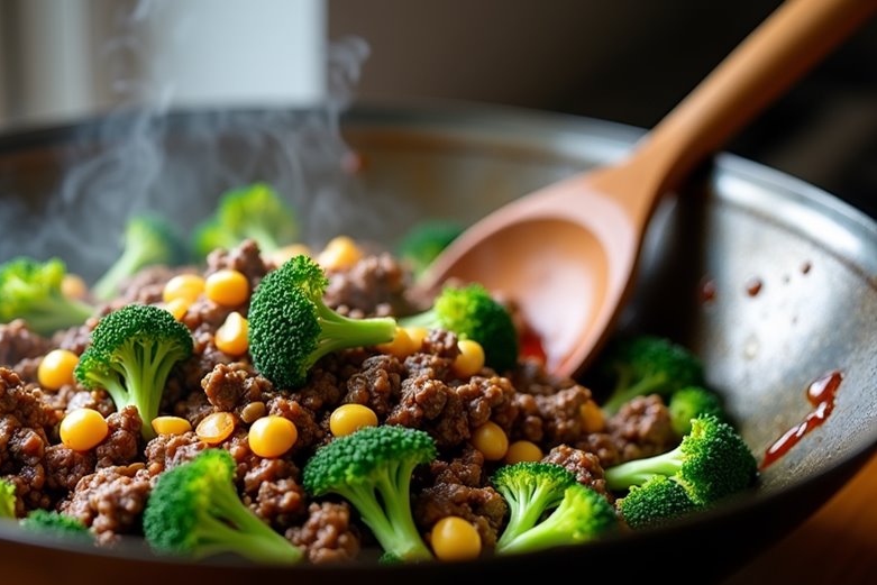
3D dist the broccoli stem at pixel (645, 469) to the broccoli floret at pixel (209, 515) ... 150 mm
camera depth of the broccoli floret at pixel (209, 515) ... 433 mm
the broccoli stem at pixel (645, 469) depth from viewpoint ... 516 mm
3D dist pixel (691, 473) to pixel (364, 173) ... 237 mm
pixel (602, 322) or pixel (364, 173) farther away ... Pixel (364, 173)
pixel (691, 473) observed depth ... 503 mm
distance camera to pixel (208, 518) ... 431 mm
